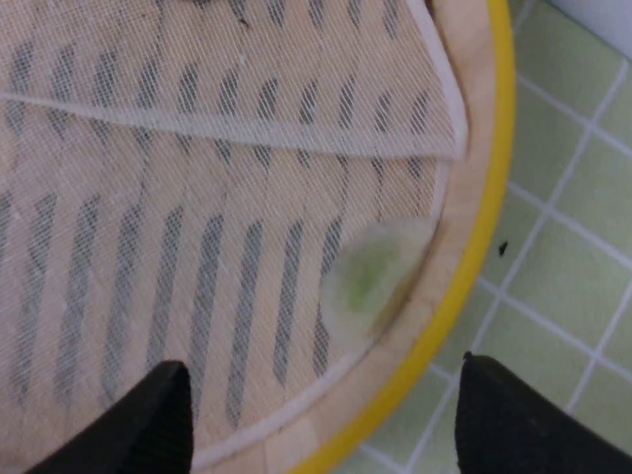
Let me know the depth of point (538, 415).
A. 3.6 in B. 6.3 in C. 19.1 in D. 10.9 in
A

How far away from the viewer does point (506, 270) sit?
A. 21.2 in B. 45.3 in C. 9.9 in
C

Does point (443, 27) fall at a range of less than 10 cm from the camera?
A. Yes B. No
B

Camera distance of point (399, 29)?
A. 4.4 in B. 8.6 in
B

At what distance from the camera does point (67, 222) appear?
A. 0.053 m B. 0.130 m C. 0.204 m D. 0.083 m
C

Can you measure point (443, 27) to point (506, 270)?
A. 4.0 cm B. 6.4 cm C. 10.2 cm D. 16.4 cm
C

